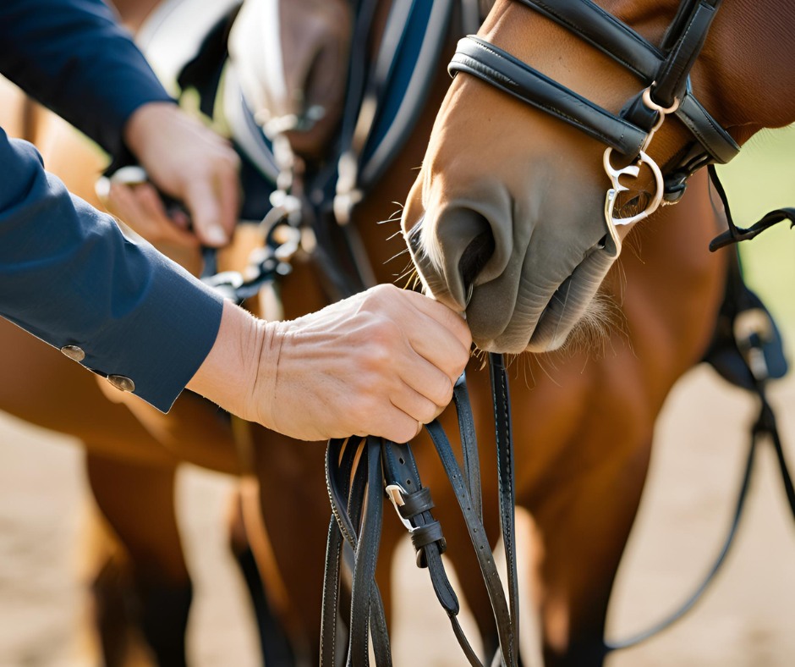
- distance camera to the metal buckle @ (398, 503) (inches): 24.9
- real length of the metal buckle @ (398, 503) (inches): 1.0
